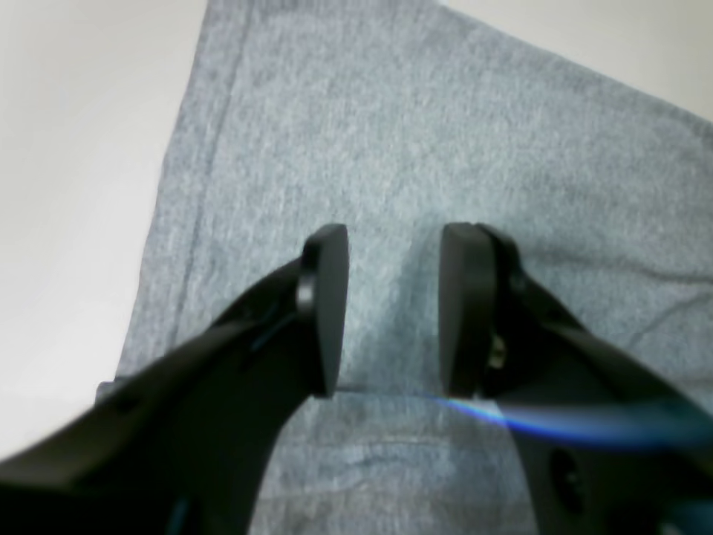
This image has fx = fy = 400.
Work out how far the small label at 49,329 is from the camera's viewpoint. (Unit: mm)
small label not found

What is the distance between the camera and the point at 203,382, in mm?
68

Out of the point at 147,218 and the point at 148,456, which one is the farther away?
point at 147,218

